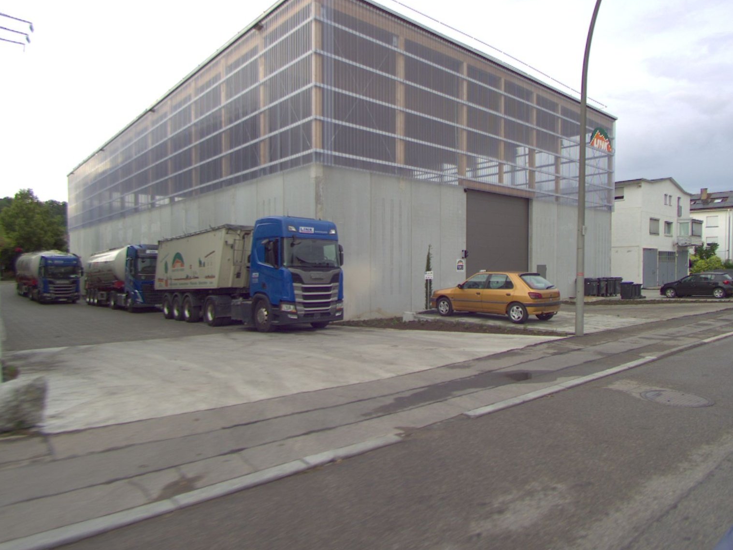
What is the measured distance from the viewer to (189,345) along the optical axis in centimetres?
1169

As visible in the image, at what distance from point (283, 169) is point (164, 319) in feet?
27.1

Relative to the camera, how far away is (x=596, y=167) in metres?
32.6

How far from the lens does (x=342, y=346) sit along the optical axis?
33.6 feet

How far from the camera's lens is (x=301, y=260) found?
17.3 m

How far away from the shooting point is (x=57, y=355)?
430 inches

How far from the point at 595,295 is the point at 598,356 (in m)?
24.2

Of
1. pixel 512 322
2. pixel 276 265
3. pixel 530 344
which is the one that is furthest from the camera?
pixel 276 265

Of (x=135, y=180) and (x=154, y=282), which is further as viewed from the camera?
(x=135, y=180)

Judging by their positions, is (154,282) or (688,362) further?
(154,282)

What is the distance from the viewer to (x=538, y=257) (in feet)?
92.8

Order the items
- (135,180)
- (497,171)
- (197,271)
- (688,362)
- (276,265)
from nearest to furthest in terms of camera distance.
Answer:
(688,362)
(276,265)
(197,271)
(497,171)
(135,180)

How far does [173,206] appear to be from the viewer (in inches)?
1188

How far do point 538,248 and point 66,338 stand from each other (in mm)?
23767

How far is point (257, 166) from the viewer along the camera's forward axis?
21.5 m

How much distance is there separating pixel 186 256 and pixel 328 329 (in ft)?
28.1

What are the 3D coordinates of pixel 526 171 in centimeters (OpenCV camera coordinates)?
(913, -562, 2698)

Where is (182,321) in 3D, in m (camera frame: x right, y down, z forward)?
(-7.59, 1.86, 20.02)

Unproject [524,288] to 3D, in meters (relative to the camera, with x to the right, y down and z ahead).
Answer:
(4.27, 0.35, 12.90)

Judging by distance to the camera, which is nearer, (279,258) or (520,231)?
(279,258)

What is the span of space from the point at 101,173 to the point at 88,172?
656 centimetres

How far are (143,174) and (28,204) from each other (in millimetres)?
45210

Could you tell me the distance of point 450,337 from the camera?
11124 millimetres
